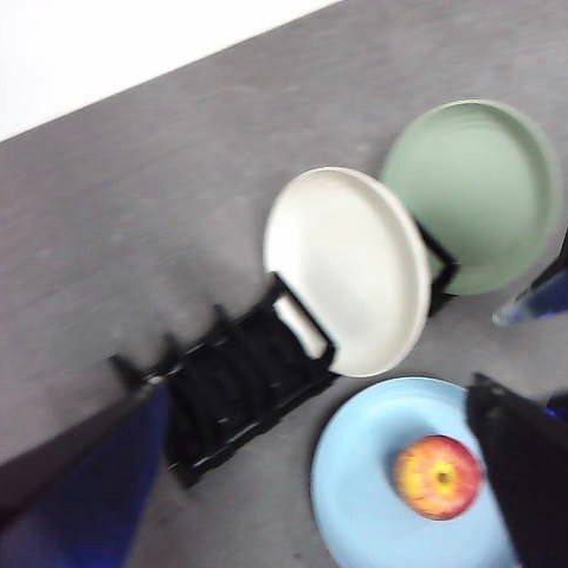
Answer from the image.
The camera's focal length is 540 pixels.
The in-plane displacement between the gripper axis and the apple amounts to 100 millimetres to the right and 238 millimetres down.
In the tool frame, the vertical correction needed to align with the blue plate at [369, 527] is 305 millimetres down.
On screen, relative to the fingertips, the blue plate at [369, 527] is lower.
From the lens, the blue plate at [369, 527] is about 489 millimetres away.
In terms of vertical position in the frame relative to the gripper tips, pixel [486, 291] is further up.
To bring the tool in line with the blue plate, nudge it right.
